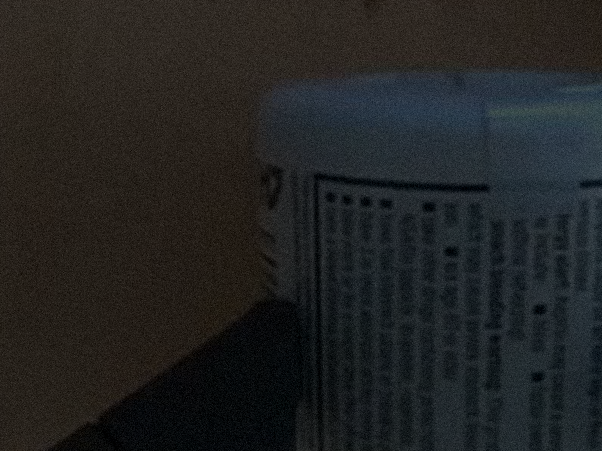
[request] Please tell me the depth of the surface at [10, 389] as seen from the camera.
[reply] approximately 13.7 cm
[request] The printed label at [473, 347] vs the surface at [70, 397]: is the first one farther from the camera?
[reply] no
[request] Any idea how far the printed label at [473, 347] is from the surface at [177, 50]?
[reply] approximately 6.7 cm
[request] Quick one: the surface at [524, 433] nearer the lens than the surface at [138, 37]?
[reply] yes
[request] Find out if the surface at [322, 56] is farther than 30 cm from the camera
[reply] no
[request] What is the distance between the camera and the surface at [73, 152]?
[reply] approximately 13.6 cm
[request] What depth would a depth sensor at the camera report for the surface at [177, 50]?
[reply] approximately 13.9 cm
